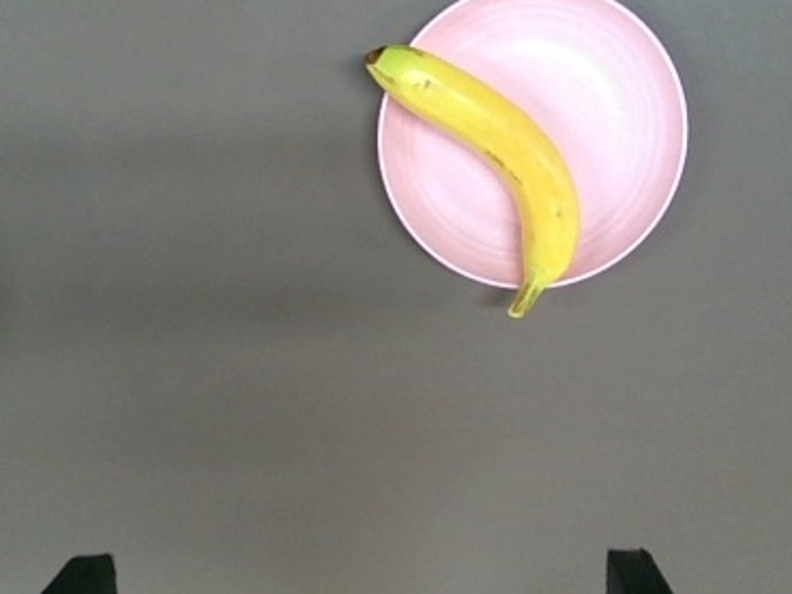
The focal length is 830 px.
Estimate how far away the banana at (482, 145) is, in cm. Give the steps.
True size ≈ 16.4 cm
Edges: (429, 53), (560, 277)
Size in the image = √((560 - 429)² + (277 - 53)²) = 259 px
Distance from the camera = focal length × true size / size in the image = 830 × 16.4 / 259 = 52.6 cm
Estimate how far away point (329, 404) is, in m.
0.610
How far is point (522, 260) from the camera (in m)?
0.550
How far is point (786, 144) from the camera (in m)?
0.551
